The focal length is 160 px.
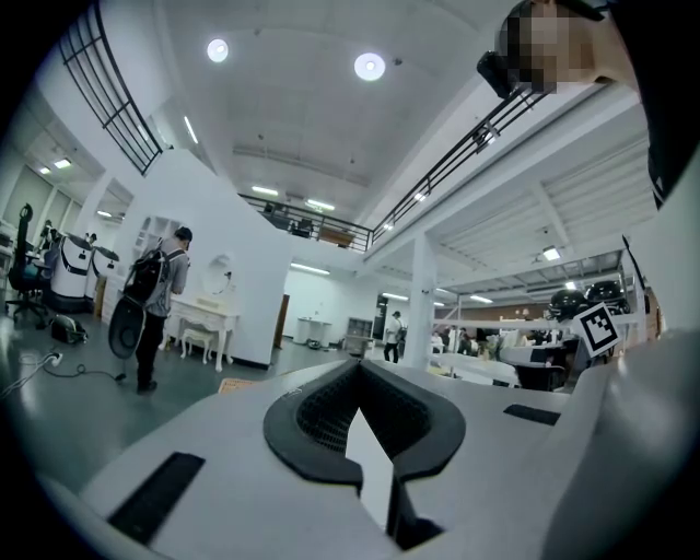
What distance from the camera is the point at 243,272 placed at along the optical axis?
7.662ft

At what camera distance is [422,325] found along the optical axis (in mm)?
1986

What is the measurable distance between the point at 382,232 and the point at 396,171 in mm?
1873

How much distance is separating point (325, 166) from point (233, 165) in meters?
4.34

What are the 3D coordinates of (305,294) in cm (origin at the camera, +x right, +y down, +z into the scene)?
(-159.6, 50.3, 520.0)

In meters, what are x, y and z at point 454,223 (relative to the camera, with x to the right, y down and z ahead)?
(1.401, -0.787, 2.071)

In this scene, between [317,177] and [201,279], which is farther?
[317,177]

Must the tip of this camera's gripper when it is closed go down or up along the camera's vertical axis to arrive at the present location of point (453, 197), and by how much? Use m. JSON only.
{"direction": "up", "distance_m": 1.095}

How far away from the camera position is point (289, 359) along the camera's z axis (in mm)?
2994

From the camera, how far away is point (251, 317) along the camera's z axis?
2262 mm

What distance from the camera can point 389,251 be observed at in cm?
336.4

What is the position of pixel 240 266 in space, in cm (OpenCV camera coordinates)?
(-183.6, -20.7, 232.8)

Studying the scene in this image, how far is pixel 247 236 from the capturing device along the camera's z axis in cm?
244.7

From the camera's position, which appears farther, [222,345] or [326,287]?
[326,287]

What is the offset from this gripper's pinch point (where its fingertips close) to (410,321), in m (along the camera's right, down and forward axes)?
(0.749, 0.518, 2.047)

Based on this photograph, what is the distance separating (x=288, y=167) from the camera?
5803 millimetres

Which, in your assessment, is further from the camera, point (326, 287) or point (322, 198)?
point (322, 198)

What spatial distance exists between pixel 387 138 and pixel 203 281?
5.96m

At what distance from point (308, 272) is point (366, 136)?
15.890ft

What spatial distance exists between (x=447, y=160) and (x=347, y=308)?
495.6 cm

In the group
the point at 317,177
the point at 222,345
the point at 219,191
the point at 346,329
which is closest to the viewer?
the point at 222,345

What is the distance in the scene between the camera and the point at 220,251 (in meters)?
2.23

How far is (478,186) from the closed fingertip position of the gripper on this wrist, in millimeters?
2164

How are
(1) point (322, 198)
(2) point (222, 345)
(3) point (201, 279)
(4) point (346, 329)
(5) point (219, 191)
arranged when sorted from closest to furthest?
(2) point (222, 345) → (3) point (201, 279) → (5) point (219, 191) → (4) point (346, 329) → (1) point (322, 198)

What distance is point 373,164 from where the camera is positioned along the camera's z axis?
530.7 cm

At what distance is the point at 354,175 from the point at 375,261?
4199 millimetres

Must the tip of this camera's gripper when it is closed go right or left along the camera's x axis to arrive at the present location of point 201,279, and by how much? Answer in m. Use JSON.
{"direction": "left", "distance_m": 2.409}
